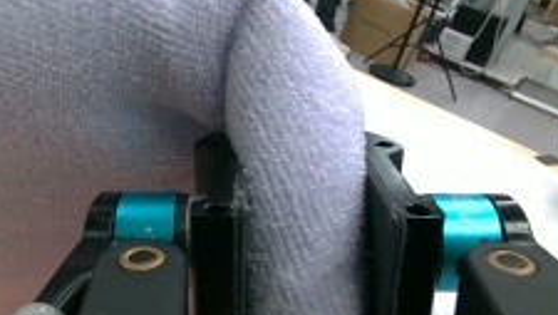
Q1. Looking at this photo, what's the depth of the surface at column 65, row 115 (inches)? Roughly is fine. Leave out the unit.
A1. 3

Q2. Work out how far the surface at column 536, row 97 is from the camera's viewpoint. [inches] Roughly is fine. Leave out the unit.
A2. 138

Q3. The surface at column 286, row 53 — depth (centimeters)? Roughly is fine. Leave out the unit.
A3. 8

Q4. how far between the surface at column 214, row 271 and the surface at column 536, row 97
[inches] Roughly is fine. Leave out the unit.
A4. 151

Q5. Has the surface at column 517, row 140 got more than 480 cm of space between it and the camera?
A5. no

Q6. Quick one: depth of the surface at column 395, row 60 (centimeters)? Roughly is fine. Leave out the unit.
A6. 313

